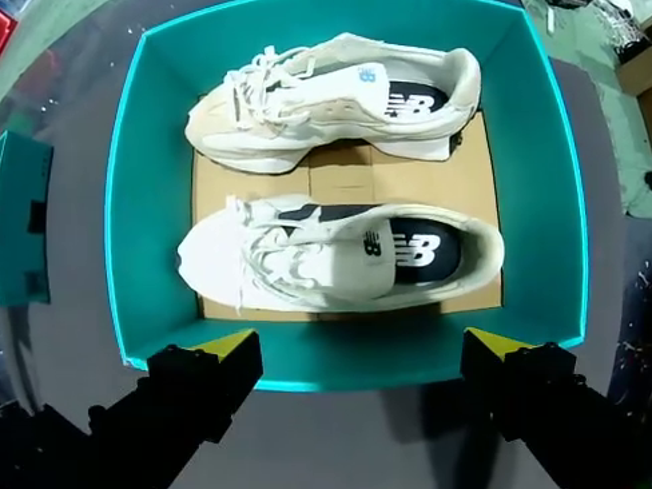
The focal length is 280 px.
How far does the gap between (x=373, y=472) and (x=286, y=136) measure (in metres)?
0.42

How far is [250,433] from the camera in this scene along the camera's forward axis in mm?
308

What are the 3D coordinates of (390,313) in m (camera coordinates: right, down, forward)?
(0.066, 0.072, 0.283)

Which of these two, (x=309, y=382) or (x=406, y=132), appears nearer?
(x=309, y=382)

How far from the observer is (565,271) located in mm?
165

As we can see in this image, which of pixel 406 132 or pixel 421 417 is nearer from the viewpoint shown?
pixel 406 132

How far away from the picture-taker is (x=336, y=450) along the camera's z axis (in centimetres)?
29.9

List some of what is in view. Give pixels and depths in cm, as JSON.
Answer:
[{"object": "shoebox", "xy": [148, 193], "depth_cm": 22.6}]

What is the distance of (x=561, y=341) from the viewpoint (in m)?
0.15

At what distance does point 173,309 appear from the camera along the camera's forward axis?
0.25 meters

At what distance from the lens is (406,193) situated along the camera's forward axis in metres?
0.29

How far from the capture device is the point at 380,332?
24.8 cm

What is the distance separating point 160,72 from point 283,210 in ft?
0.66

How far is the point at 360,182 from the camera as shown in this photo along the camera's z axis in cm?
29.3

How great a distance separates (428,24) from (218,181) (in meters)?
0.28

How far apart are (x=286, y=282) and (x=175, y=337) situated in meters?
0.13

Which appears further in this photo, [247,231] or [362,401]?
[362,401]

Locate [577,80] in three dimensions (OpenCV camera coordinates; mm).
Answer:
(409, -273, 267)
